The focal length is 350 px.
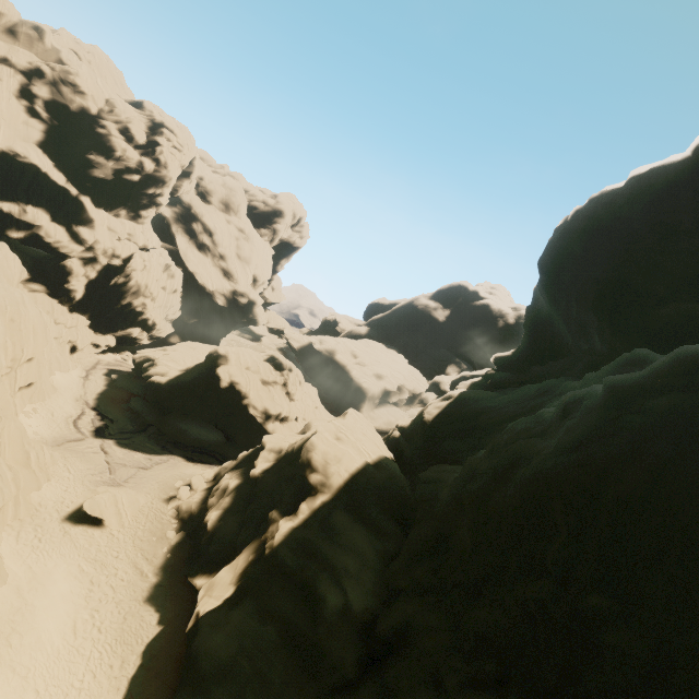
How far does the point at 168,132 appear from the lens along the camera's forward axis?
55.2 m

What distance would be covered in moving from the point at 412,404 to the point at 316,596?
63287 mm

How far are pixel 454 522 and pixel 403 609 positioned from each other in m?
5.32

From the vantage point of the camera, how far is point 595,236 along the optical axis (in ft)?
108

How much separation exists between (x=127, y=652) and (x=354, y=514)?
551 inches

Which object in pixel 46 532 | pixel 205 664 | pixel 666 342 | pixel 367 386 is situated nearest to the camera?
pixel 205 664

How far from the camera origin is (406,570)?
20484 mm

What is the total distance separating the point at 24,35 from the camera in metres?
46.9

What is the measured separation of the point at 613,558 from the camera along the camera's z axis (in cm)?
1102

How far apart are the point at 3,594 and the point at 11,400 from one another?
19594 millimetres

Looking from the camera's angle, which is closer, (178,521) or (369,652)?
(369,652)

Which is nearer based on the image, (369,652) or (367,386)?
(369,652)

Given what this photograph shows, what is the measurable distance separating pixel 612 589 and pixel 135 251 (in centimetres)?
6317

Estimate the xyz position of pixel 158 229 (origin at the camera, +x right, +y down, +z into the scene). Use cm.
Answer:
(-4138, -2596, 7588)

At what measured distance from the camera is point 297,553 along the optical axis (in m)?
20.9

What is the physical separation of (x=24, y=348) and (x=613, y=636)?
4377 cm

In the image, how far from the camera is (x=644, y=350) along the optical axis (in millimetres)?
22609

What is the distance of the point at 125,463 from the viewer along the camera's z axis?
32.2 metres

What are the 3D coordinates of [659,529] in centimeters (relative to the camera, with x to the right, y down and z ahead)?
(943, 547, 1065)

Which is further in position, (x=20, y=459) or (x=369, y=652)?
(x=20, y=459)

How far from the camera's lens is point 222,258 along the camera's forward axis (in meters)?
78.2

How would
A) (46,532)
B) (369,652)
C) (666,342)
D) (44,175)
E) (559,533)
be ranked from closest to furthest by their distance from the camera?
(559,533) < (369,652) < (46,532) < (666,342) < (44,175)

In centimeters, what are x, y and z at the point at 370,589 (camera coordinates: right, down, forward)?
(120, 1353, 1972)
